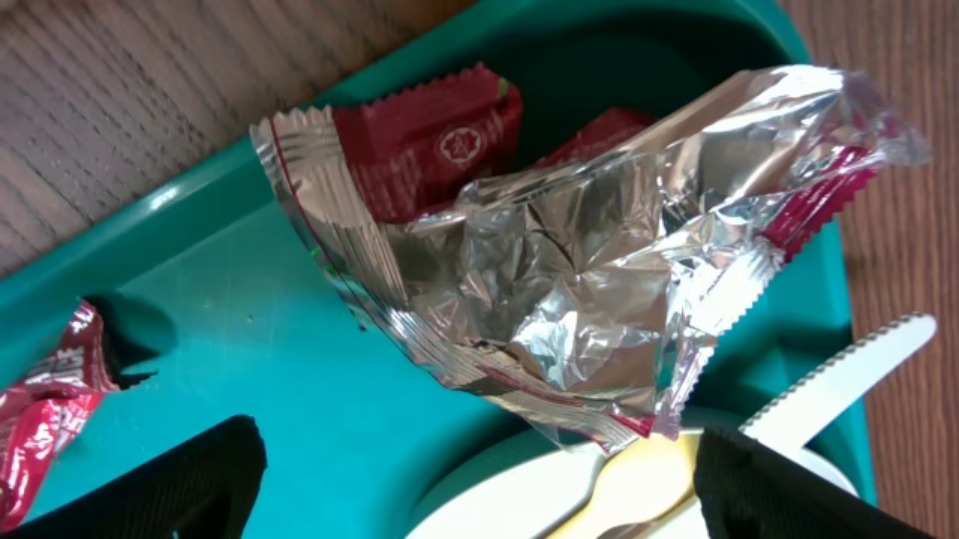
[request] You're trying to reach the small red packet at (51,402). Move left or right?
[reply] With respect to the fingers, the small red packet at (51,402) is located on the left.
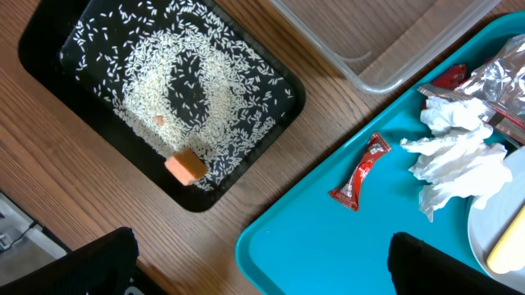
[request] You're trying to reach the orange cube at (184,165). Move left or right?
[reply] With respect to the fingers, the orange cube at (184,165) is located on the left.
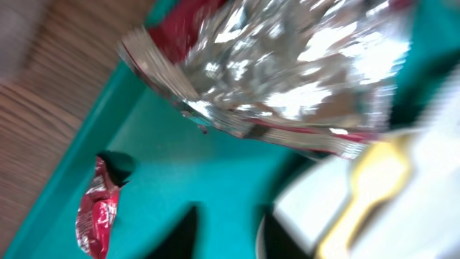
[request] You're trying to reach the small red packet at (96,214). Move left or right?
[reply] With respect to the fingers, the small red packet at (96,214) is located on the left.
